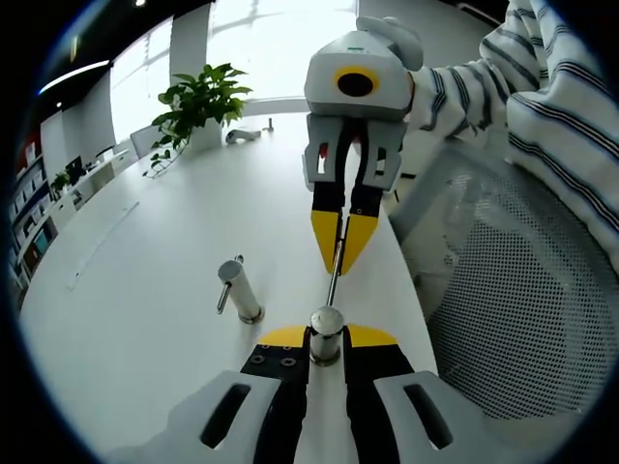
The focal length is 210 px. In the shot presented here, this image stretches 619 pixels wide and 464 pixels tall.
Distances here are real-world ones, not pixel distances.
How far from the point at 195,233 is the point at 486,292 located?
390mm

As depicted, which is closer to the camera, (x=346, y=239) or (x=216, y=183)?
(x=346, y=239)

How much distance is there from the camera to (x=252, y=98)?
1.897 metres

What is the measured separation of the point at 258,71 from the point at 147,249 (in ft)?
7.989

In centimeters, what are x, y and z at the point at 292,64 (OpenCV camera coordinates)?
(-33.8, -191.3, 165.3)

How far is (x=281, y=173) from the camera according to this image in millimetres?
434

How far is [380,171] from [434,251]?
0.171 m

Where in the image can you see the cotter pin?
[335,275]

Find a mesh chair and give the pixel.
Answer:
[493, 290]

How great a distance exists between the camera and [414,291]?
202 millimetres

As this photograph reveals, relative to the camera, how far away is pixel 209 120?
1.943 ft

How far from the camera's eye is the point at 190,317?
166mm

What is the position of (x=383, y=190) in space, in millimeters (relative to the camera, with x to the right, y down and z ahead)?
(44, -34, 144)

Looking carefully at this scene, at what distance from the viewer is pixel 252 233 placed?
271 millimetres

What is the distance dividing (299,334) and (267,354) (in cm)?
2.6

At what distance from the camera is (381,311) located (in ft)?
0.604

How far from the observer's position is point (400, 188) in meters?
2.102

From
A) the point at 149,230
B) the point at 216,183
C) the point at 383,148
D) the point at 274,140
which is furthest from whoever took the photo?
the point at 274,140

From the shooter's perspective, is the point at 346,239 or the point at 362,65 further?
the point at 346,239
